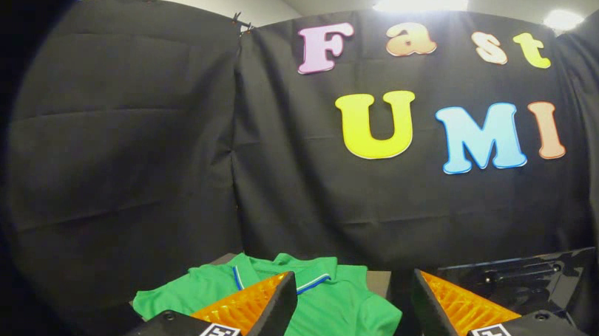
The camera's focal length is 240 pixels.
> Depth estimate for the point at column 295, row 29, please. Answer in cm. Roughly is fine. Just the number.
112
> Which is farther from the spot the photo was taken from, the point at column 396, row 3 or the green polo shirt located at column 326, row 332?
point at column 396, row 3
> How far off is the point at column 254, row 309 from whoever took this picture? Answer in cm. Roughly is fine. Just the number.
10
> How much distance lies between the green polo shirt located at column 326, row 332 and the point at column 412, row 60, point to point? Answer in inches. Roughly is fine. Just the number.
45
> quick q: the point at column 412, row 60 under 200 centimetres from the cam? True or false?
True
